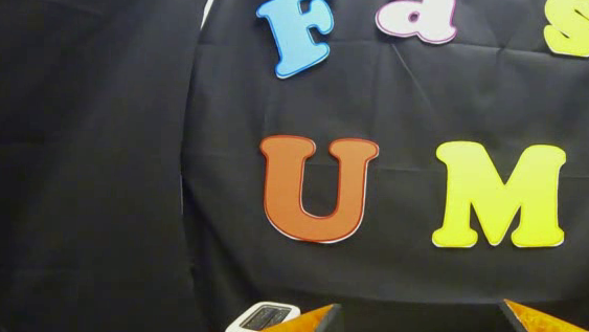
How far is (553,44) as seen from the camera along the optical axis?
588 millimetres

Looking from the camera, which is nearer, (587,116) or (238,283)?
(587,116)

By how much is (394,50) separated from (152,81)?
24.97 inches

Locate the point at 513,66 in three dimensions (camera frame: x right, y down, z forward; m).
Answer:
(0.497, -0.279, 0.633)

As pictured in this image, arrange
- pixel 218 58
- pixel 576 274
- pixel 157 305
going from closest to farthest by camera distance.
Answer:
pixel 576 274
pixel 157 305
pixel 218 58

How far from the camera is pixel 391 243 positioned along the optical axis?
720mm

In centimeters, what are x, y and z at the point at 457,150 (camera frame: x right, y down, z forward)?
(36.6, -4.1, 68.8)

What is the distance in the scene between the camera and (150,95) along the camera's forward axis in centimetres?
80.7

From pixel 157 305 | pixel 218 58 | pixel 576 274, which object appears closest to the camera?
pixel 576 274

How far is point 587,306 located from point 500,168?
19.02 inches

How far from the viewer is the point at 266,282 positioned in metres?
0.831

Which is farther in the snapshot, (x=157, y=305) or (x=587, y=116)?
(x=157, y=305)

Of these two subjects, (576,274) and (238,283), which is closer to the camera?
(576,274)

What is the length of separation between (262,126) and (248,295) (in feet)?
1.696

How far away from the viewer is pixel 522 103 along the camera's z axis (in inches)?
24.66

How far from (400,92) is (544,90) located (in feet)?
1.168

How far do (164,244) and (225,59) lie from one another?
0.589 meters

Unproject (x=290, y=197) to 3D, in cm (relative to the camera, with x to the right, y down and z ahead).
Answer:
(-1.2, 8.6, 82.4)

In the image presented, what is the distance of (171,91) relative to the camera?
85.8 centimetres

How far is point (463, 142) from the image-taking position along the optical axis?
26.77 inches

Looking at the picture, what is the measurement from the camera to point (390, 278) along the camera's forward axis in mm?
708

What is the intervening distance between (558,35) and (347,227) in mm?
770

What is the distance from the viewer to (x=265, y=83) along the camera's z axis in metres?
0.901
